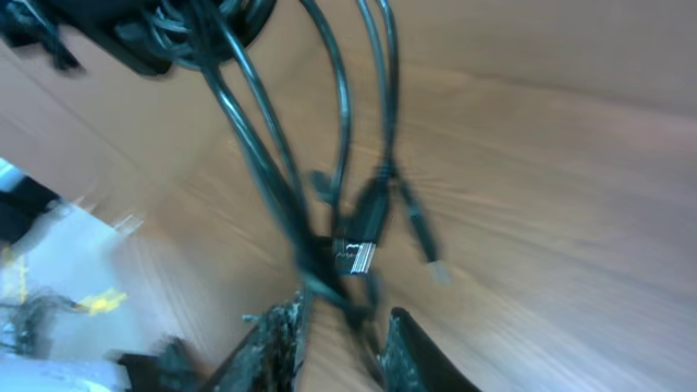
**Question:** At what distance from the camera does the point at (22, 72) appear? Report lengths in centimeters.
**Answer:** 65.7

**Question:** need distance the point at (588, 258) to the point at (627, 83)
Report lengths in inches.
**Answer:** 11.5

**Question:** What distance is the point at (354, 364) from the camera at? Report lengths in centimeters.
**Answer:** 46.9

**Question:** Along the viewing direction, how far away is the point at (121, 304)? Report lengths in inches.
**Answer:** 28.5

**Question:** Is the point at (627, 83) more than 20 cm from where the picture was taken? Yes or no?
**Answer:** Yes

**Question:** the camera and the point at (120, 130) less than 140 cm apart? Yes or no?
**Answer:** Yes

